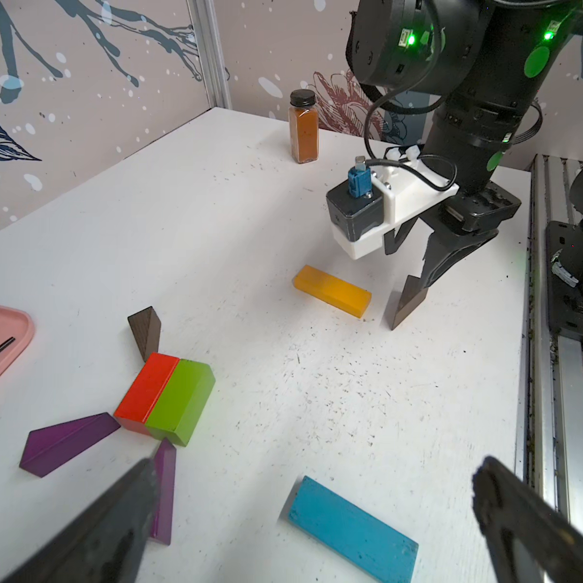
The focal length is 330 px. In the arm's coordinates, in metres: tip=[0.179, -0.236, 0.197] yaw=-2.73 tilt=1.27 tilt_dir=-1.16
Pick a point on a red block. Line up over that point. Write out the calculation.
Red block: pixel (134, 409)
Spot straight below the gripper: (321, 570)
Offset right in the image: about -0.155 m
Offset up in the image: about 0.096 m
Image right, in the arm's axes = (cos(yaw), sin(yaw)) = (cos(-2.73), sin(-2.73)) = (-0.916, -0.400)
Image up, in the arm's axes = (-sin(yaw), cos(yaw)) = (0.400, -0.916)
Move = offset right * image right + offset up * image up = -0.155 * (-0.916, -0.400) + 0.096 * (0.400, -0.916) = (0.180, -0.026) m
Goal = tip + move = (0.179, -0.236) + (0.180, -0.026) = (0.359, -0.262) m
Length of the move = sqrt(0.180^2 + (-0.026)^2) = 0.182 m
Already lined up (within 0.02 m)? 0.182 >= 0.02, so no
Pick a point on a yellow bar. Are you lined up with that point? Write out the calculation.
Yellow bar: pixel (328, 288)
Spot straight below the gripper: (321, 570)
Offset right in the image: about 0.013 m
Offset up in the image: about 0.240 m
Image right, in the arm's axes = (cos(yaw), sin(yaw)) = (cos(-2.73), sin(-2.73)) = (-0.916, -0.400)
Image up, in the arm's axes = (-sin(yaw), cos(yaw)) = (0.400, -0.916)
Move = offset right * image right + offset up * image up = 0.013 * (-0.916, -0.400) + 0.240 * (0.400, -0.916) = (0.084, -0.225) m
Goal = tip + move = (0.179, -0.236) + (0.084, -0.225) = (0.263, -0.461) m
Length of the move = sqrt(0.084^2 + (-0.225)^2) = 0.240 m
Lined up (within 0.02 m)? 0.240 >= 0.02, so no
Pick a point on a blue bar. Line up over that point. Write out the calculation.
Blue bar: pixel (357, 535)
Spot straight below the gripper: (321, 570)
Offset right in the image: about 0.026 m
Offset up in the image: about 0.017 m
Image right, in the arm's axes = (cos(yaw), sin(yaw)) = (cos(-2.73), sin(-2.73)) = (-0.916, -0.400)
Image up, in the arm's axes = (-sin(yaw), cos(yaw)) = (0.400, -0.916)
Move = offset right * image right + offset up * image up = 0.026 * (-0.916, -0.400) + 0.017 * (0.400, -0.916) = (-0.017, -0.026) m
Goal = tip + move = (0.179, -0.236) + (-0.017, -0.026) = (0.162, -0.262) m
Length of the move = sqrt((-0.017)^2 + (-0.026)^2) = 0.031 m
Already lined up (within 0.02 m)? 0.031 >= 0.02, so no
